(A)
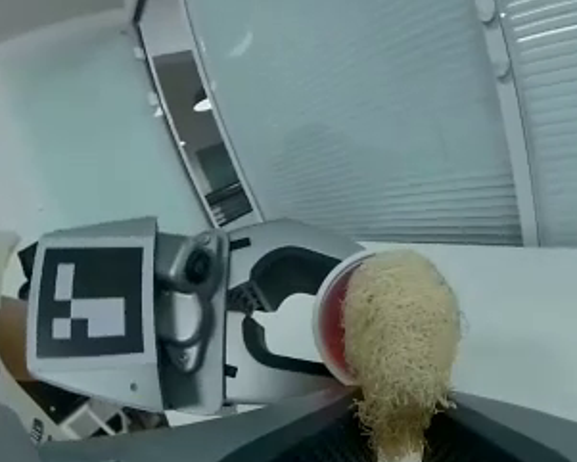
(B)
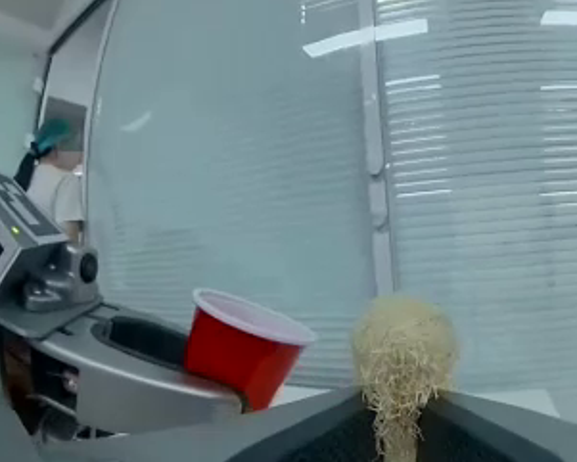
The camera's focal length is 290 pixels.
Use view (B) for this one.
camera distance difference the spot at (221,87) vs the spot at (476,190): 30.3 cm
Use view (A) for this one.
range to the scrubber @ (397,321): 9.1 cm
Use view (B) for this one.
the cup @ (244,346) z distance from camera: 13.2 cm
